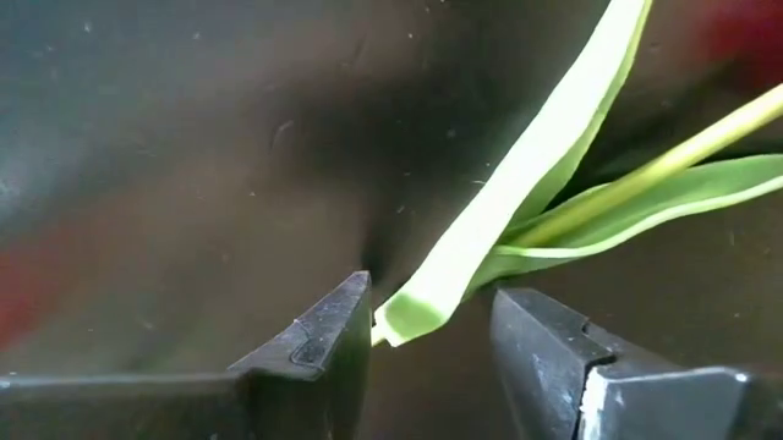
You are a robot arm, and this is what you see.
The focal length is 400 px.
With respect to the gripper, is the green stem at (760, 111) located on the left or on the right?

right

